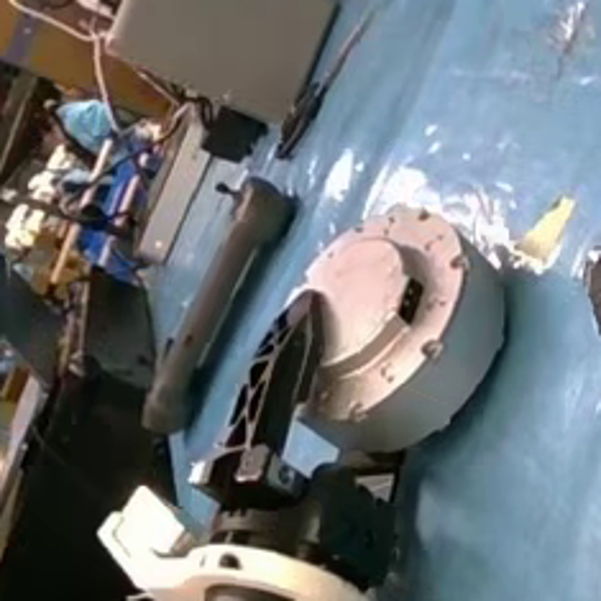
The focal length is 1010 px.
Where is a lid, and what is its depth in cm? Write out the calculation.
Pixel: (397, 285)
Opposite edges: (310, 427), (467, 238)
Apparent span = √((467 − 310)² + (427 − 238)²) = 246 px
Real span ≈ 8.6 cm
Depth = focal length × real span / apparent span = 1010 × 8.6 / 246 = 35.3 cm
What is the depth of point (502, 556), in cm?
28.1
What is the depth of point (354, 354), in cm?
33.8
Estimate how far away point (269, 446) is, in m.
0.32
